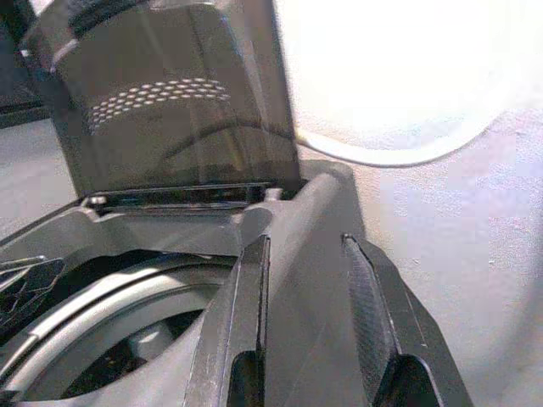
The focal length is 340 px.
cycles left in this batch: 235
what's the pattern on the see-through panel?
It has rows of small light-coloured oval marks in a curved band.

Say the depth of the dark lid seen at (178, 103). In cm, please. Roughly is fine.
40 centimeters.

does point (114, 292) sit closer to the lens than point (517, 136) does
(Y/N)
N.

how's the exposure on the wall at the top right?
It's badly overexposed, washed out to nearly pure white.

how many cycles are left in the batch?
235 cycles

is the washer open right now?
Yes, it's standing open.

